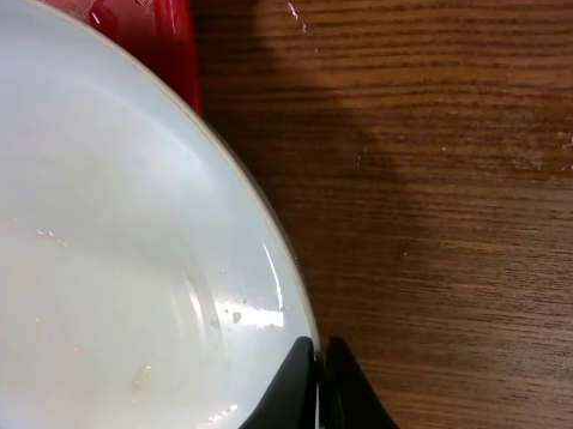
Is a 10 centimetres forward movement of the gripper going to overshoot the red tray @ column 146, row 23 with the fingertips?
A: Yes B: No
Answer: A
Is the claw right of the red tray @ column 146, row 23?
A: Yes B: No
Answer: A
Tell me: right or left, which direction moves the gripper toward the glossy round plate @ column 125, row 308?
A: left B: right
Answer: A
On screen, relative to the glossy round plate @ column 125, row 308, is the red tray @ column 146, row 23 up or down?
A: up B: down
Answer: A
